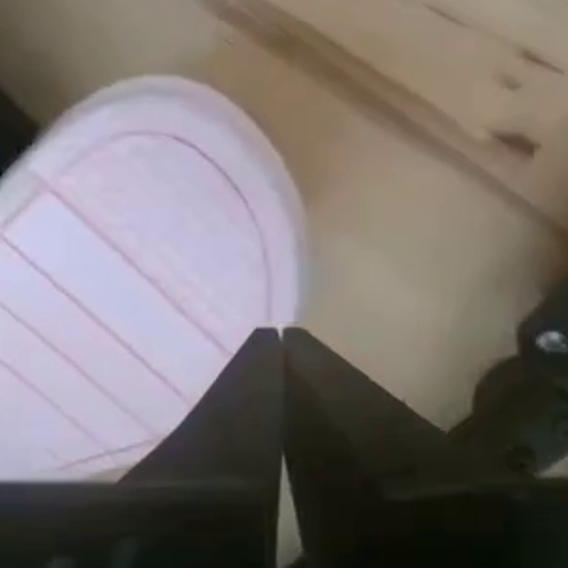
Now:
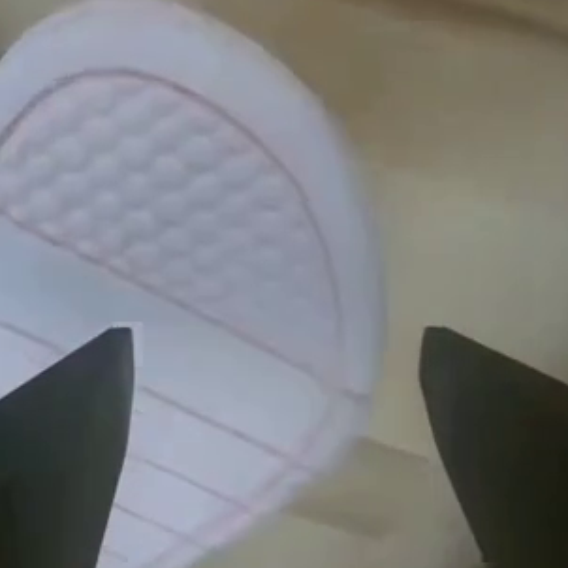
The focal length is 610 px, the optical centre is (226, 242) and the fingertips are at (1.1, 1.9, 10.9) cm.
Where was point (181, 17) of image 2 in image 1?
[220, 110]
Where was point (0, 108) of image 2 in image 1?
[84, 137]
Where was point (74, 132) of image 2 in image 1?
[132, 161]
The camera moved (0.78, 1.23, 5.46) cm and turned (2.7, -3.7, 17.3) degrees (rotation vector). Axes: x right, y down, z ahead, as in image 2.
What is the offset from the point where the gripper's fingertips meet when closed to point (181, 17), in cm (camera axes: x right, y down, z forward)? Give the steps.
Match in image 1: (220, 110)
Lens distortion: small
With the camera's turn undone = (220, 110) rotated by (-2.7, 3.7, -17.3) degrees = (224, 141)
Disparity in y = 141 − 17 = 124 px
Pixels from centre = 141 − 242 = -101 px
Depth = (focal length × move down − pixels from centre × move ahead) ÷ disparity = (610 × 1.23 − (-101) × 5.46) ÷ 124 = (750.3 − (-551.46)) ÷ 124 = 1301.76 ÷ 124 = 10.5 cm
Right of the camera = (x − centre x) × depth ÷ focal length = (181 − 226) × 10.5 ÷ 610 = -0.8 cm
Down from the camera = (y − centre y) × depth ÷ focal length = (17 − 242) × 10.5 ÷ 610 = -3.9 cm
From the fingertips = (right, down, depth) − fingertips = (-0.8, -3.9, 10.5) − (1.1, 1.9, 10.9) = (-1.9, -5.8, -0.4) cm
Between the fingers? no
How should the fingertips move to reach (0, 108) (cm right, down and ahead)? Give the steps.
Match in image 1: (84, 137)
Lens distortion: small
With the camera's turn undone = (84, 137) rotated by (-2.7, 3.7, -17.3) degrees = (105, 207)
Disparity in x = 105 − 0 = 105 px
Pixels from centre = 105 − 226 = -121 px
Depth = (focal length × move right − pixels from centre × move ahead) ÷ disparity = (610 × 0.78 − (-121) × 5.46) ÷ 105 = (475.8 − (-660.66)) ÷ 105 = 1136.46 ÷ 105 = 10.8 cm
Right of the camera = (x − centre x) × depth ÷ focal length = (0 − 226) × 10.8 ÷ 610 = -4.0 cm
Down from the camera = (y − centre y) × depth ÷ focal length = (108 − 242) × 10.8 ÷ 610 = -2.4 cm
From the fingertips = (right, down, depth) − fingertips = (-4.0, -2.4, 10.8) − (1.1, 1.9, 10.9) = (-5.1, -4.3, -0.1) cm
Between the fingers? no
